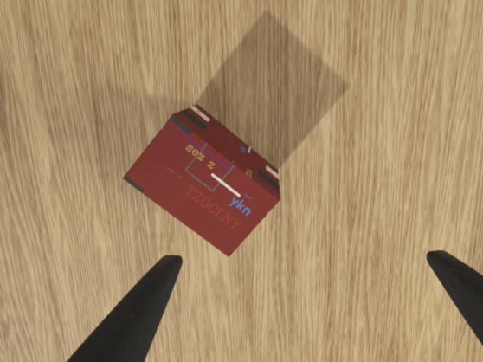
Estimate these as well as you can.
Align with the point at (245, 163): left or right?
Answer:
Left, judging by the image.
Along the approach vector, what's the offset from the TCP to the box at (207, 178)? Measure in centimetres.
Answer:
Estimated 7.8 cm.
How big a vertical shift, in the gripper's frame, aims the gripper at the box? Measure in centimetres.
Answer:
A correction of 0.6 cm up.
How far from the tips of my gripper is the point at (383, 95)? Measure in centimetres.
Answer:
The fingertips are 17.0 cm from the point at (383, 95).
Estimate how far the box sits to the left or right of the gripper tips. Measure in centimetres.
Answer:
Roughly 4.9 cm to the left.
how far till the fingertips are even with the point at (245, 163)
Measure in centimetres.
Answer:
I'd say 9.4 cm.
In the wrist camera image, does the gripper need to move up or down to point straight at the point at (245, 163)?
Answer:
I'd say up.
